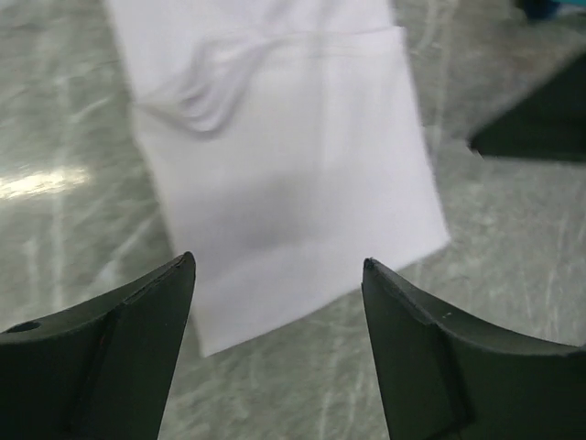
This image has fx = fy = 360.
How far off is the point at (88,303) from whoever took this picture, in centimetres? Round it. Somewhere near 9 cm.
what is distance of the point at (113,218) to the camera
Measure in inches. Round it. 9 in, roughly.
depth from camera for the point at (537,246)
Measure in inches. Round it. 16 in.
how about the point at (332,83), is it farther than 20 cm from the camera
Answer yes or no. Yes
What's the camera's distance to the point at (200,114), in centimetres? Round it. Its depth is about 24 cm.
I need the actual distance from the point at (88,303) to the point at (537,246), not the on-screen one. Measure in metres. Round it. About 0.47 m, straight-line.
